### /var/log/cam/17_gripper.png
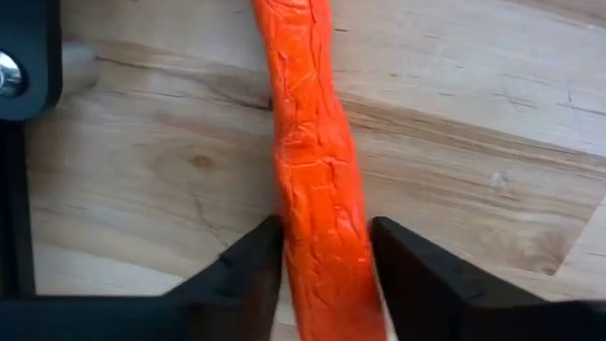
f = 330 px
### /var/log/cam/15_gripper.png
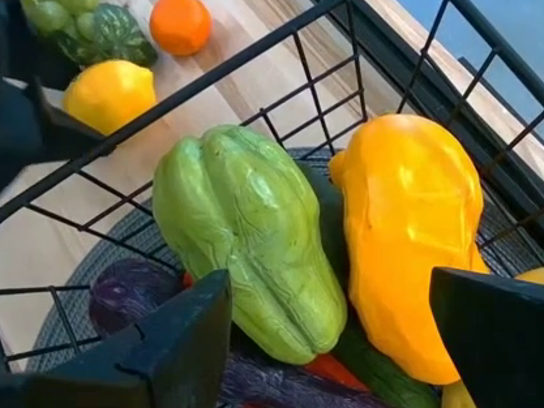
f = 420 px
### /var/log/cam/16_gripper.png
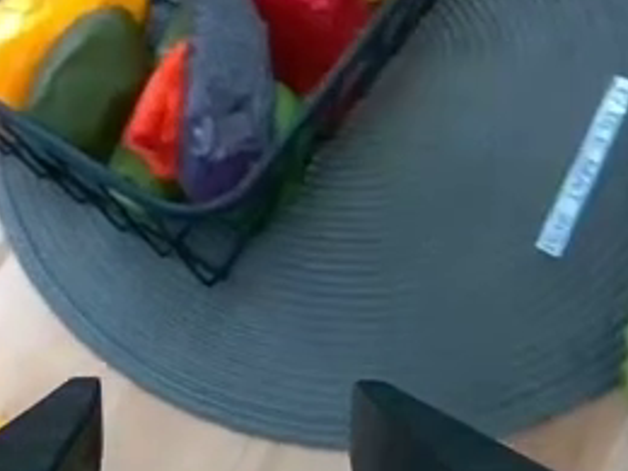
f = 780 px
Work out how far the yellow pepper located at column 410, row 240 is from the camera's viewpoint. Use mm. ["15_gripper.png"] 160
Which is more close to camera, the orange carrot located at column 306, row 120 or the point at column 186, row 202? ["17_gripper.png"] orange carrot located at column 306, row 120
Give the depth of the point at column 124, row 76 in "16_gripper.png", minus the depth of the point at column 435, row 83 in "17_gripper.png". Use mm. 236
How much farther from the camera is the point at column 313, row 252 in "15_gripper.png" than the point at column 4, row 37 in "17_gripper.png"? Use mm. 100
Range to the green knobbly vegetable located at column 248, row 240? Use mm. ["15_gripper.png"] 154
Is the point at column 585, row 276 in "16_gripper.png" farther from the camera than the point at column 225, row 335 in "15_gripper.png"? yes
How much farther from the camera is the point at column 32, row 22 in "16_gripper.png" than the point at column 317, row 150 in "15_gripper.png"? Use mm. 65
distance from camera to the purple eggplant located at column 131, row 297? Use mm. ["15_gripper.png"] 186
